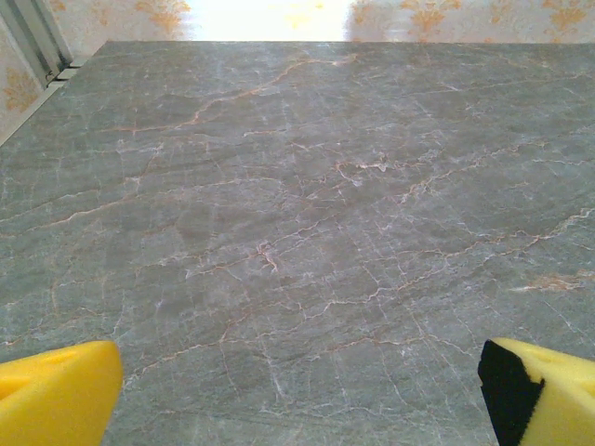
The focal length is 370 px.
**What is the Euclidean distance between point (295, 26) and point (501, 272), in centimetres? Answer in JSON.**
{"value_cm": 33.6}

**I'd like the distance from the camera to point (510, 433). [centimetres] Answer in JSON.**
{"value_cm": 8.0}

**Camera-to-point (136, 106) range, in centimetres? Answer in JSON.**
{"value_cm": 32.5}

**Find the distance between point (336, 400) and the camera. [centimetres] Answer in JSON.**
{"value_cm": 15.9}

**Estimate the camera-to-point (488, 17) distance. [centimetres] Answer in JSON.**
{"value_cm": 38.2}

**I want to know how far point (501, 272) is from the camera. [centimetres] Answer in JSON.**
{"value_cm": 19.9}

